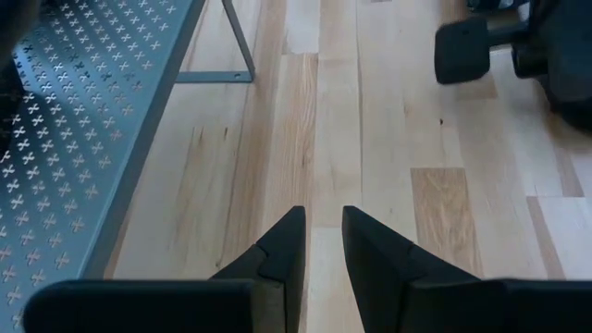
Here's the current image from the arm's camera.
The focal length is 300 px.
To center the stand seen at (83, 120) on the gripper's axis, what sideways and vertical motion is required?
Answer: left: 0.127 m / up: 0.025 m
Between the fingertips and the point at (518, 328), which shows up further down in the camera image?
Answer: the point at (518, 328)
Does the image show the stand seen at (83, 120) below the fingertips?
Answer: no
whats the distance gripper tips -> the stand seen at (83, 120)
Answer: 0.144 m
